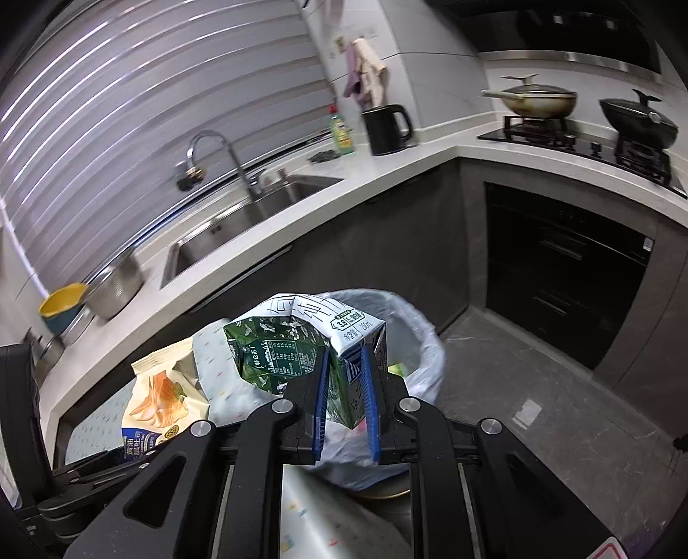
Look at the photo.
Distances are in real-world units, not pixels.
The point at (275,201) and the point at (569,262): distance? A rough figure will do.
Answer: The distance is about 41 in.
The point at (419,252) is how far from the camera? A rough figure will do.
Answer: Roughly 33 in from the viewpoint.
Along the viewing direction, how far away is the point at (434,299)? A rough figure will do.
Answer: Its depth is about 39 in.
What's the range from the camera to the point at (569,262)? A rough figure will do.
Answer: It's roughly 24 in from the lens.
